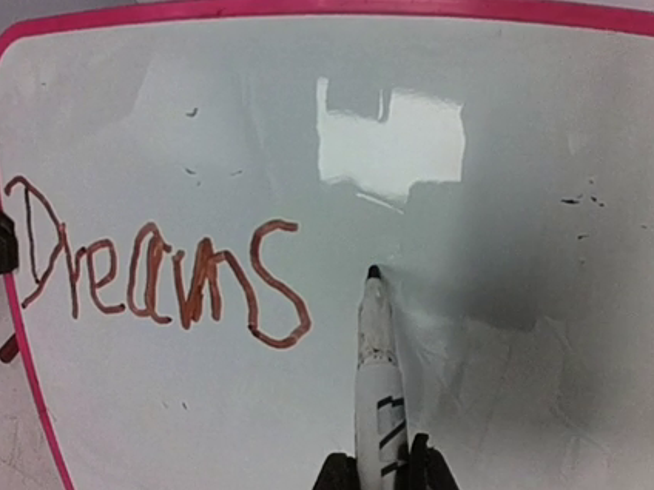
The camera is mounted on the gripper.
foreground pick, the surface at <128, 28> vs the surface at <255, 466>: The surface at <128, 28>
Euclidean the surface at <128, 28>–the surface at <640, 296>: 16.7 centimeters
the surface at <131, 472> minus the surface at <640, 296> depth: 8.4 centimeters
